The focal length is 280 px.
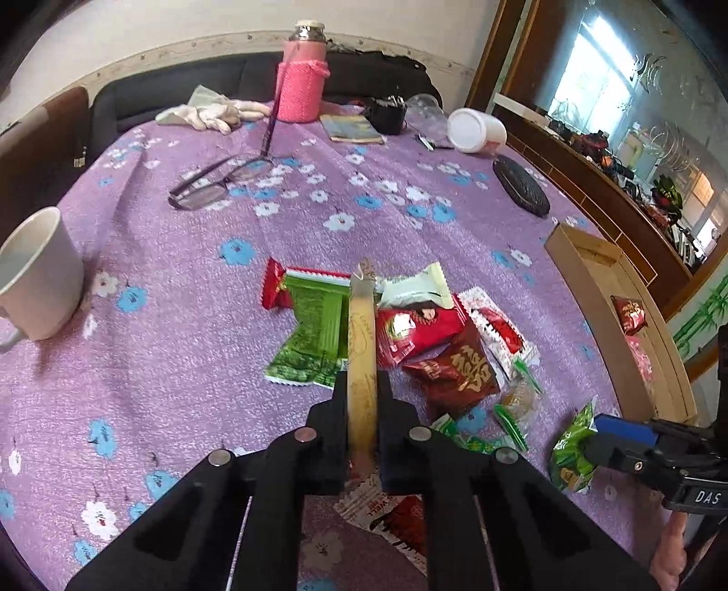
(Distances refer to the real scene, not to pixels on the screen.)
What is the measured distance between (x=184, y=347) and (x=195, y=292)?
0.135 ft

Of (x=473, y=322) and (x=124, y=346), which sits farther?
(x=473, y=322)

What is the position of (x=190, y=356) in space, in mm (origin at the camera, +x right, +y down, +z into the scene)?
(-96, 28, 134)

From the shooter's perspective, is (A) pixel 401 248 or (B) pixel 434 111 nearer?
(A) pixel 401 248

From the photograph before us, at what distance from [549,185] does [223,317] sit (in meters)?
0.620

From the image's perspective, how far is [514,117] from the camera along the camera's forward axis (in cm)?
97.7

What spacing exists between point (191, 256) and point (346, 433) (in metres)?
0.169

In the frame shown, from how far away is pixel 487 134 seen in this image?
1.254 ft

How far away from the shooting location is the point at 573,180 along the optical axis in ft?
2.538

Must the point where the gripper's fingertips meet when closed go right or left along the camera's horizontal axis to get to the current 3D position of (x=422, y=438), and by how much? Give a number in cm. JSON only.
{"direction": "right", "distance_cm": 1.8}

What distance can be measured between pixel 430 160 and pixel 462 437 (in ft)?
1.208

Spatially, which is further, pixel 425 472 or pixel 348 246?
pixel 348 246

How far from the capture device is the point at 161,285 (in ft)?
0.508

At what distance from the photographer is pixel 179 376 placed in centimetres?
12.5

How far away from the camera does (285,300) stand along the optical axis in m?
0.162

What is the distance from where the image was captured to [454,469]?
6.3 centimetres

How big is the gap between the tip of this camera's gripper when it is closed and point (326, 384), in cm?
2.2

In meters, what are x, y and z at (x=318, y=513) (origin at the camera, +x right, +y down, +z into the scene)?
(-0.020, 0.095, 0.101)

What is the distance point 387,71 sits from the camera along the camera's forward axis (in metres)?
1.047

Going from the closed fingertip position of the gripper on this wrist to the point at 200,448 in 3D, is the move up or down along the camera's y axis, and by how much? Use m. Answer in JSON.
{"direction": "down", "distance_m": 0.034}

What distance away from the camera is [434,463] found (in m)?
0.066

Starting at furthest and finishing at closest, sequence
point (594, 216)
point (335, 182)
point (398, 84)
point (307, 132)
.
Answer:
1. point (398, 84)
2. point (594, 216)
3. point (307, 132)
4. point (335, 182)

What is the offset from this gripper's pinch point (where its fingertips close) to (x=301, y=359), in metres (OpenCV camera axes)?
(-0.030, -0.008, 0.003)

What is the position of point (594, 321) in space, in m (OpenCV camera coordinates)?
(0.238, 0.015, 0.214)

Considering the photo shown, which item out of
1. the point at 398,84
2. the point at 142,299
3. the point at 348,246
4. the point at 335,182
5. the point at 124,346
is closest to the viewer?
the point at 124,346

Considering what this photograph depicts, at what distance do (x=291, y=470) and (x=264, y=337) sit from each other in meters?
0.100

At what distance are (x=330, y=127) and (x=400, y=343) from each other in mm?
369
